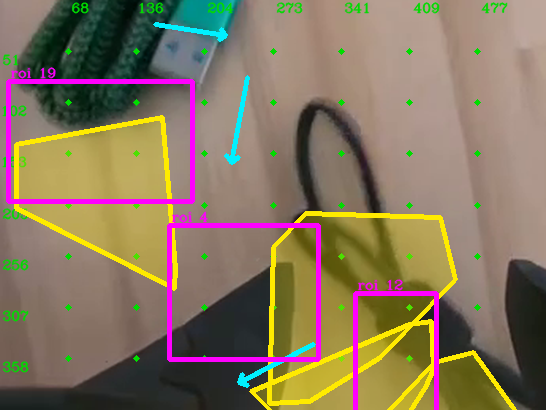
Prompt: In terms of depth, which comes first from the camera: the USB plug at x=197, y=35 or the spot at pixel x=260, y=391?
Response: the spot at pixel x=260, y=391

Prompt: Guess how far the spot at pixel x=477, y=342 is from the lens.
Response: 5.5 in

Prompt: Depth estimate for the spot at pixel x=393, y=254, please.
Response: 5.3 in

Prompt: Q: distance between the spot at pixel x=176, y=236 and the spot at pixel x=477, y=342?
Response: 3.4 in

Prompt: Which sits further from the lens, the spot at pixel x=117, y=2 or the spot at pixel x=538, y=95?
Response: the spot at pixel x=538, y=95

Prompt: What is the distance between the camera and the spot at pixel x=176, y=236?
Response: 5.2 in

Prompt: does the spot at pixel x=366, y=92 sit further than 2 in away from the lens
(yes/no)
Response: yes

